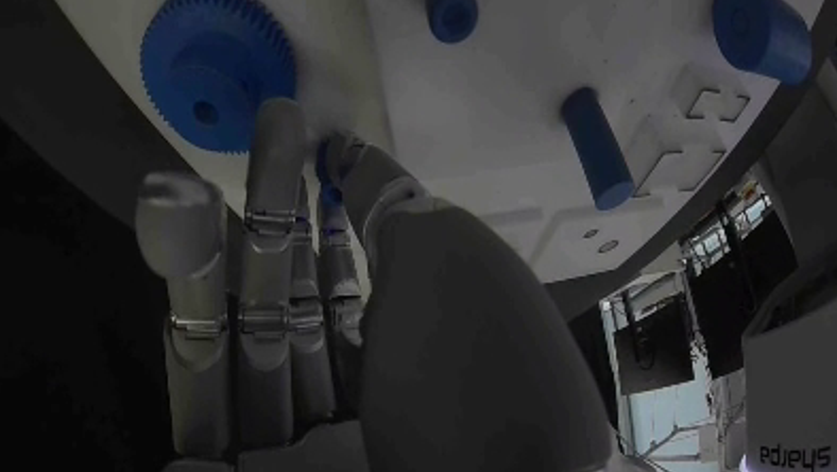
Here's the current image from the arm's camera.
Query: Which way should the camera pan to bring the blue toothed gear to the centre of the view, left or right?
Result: left
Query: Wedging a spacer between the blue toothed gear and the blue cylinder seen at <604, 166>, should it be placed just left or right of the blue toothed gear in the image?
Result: right
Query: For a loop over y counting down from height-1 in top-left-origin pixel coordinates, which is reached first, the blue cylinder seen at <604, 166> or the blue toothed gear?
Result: the blue cylinder
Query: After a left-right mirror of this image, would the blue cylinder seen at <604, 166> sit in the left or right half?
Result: left
